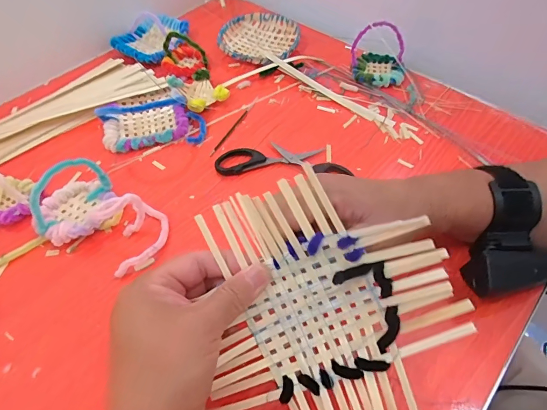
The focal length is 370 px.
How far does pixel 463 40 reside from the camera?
432 mm

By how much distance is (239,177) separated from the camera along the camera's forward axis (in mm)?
387

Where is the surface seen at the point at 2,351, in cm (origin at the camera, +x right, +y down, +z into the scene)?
(-20.8, 11.3, 29.5)

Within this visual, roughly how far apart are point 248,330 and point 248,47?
0.421 meters

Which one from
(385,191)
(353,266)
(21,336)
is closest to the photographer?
(353,266)

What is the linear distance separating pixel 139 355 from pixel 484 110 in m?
0.445

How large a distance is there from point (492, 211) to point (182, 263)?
8.94 inches

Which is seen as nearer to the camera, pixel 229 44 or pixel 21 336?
pixel 21 336

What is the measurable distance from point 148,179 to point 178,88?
12.7cm

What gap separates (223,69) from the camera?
0.521 m

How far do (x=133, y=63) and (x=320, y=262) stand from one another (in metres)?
0.411

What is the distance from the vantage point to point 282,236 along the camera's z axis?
0.782ft

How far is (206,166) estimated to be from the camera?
402 mm

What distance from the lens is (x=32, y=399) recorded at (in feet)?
0.896

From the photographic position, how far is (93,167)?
0.352 meters

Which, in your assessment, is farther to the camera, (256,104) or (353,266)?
(256,104)

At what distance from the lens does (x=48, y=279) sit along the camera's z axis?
1.088 ft

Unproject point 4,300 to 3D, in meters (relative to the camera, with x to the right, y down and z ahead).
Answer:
(-0.225, 0.080, 0.322)

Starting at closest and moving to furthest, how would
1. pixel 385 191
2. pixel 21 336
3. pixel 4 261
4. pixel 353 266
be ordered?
pixel 353 266, pixel 385 191, pixel 21 336, pixel 4 261

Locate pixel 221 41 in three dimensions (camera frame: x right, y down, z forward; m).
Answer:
(-0.070, -0.225, 0.520)

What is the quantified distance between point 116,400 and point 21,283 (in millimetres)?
207

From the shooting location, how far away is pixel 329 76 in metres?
0.483

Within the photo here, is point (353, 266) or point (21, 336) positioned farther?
point (21, 336)
